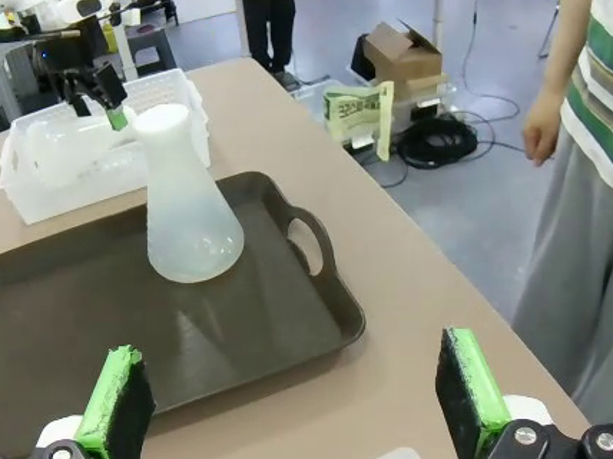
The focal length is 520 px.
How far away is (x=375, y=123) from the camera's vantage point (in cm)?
207.5

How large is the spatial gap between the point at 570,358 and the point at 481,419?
76.2cm

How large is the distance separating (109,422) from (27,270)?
1.751 ft

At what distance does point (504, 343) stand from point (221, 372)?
0.25m

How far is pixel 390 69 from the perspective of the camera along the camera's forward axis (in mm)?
2195

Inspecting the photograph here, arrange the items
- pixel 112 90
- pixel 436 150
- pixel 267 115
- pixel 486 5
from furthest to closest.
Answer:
pixel 486 5 → pixel 436 150 → pixel 267 115 → pixel 112 90

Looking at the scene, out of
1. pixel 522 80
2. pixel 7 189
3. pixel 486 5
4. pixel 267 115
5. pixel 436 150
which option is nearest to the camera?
pixel 7 189

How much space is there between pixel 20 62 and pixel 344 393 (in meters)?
2.92

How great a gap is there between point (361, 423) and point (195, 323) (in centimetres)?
18.6

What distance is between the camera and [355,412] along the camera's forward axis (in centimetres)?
40.2

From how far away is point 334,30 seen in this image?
11.692 ft

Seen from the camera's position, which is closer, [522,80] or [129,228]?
[129,228]

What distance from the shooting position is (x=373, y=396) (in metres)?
0.41

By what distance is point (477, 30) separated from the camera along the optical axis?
10.961 feet

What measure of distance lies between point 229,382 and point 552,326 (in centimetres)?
53.0

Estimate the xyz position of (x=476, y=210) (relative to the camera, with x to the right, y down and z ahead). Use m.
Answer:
(0.639, -0.070, 1.886)

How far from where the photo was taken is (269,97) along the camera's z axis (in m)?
0.83

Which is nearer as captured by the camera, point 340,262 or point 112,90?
point 340,262

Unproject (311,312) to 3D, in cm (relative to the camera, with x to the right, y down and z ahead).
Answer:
(0.5, 7.8, 48.3)

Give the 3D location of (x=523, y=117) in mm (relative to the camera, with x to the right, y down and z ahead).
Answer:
(1079, -552, 2387)

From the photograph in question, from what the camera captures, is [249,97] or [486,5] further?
[486,5]

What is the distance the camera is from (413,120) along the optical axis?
7.350 ft

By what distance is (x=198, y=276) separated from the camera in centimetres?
51.2
